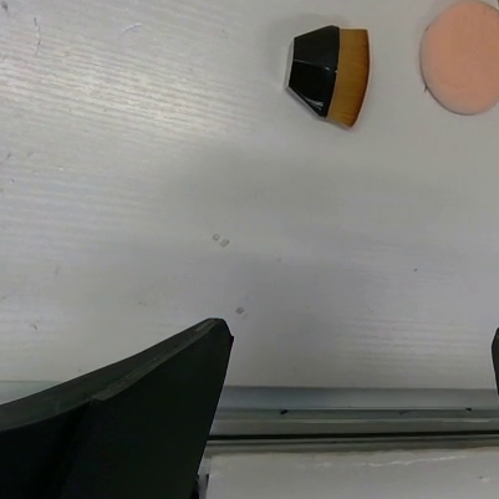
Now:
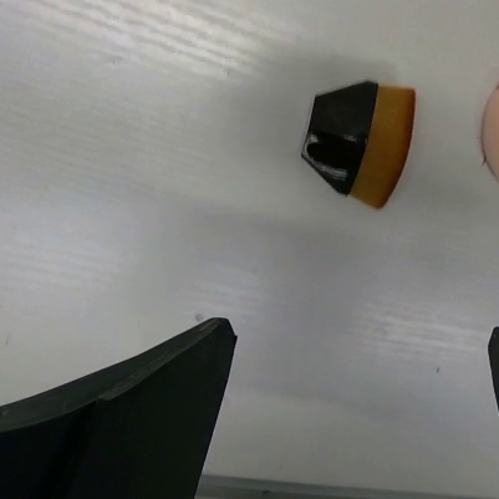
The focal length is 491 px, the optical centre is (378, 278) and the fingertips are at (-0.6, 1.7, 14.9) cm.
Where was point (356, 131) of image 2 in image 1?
[328, 62]
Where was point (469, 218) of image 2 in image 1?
[421, 136]
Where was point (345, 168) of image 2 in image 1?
[320, 99]
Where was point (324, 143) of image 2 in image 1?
[303, 78]
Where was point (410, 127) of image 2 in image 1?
[367, 61]
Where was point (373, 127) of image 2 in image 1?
[340, 63]
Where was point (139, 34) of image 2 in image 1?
[149, 3]
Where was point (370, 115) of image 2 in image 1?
[336, 52]
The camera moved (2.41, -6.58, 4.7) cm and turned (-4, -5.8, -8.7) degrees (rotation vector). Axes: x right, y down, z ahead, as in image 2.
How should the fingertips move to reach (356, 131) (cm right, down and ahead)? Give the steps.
In image 1: (328, 62)
Lens distortion: small
Corrected for the turn = (328, 62) rotated by (4, 5.8, 8.7) degrees = (414, 19)
Disparity in y = 19 - 131 = -112 px
Pixels from centre = 19 - 278 = -259 px
Depth = (focal length * move down - pixels from centre * move ahead) / disparity = (491 * (-6.58) - (-259) * 4.7) / (-112) = (-3230.78 - (-1217.3)) / (-112) = -2013.48 / (-112) = 18.0 cm
Right of the camera = (x - centre x) * depth / focal length = (356 - 378) * 18.0 / 491 = -0.8 cm
Down from the camera = (y - centre y) * depth / focal length = (131 - 278) * 18.0 / 491 = -5.4 cm
From the fingertips = (right, down, depth) - fingertips = (-0.8, -5.4, 18.0) - (-0.6, 1.7, 14.9) = (-0.2, -7.1, 3.1) cm
Would closing now pinch that exact spot? no
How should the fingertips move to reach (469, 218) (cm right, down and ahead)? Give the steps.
In image 1: (421, 136)
Lens distortion: small
Corrected for the turn = (421, 136) rotated by (4, 5.8, 8.7) degrees = (498, 108)
Disparity in y = 108 - 218 = -110 px
Pixels from centre = 108 - 278 = -170 px
Depth = (focal length * move down - pixels from centre * move ahead) / disparity = (491 * (-6.58) - (-170) * 4.7) / (-110) = (-3230.78 - (-799)) / (-110) = -2431.78 / (-110) = 22.1 cm
Right of the camera = (x - centre x) * depth / focal length = (469 - 378) * 22.1 / 491 = 4.1 cm
Down from the camera = (y - centre y) * depth / focal length = (218 - 278) * 22.1 / 491 = -2.7 cm
From the fingertips = (right, down, depth) - fingertips = (4.1, -2.7, 22.1) - (-0.6, 1.7, 14.9) = (4.7, -4.4, 7.2) cm
Would closing now pinch that exact spot? no
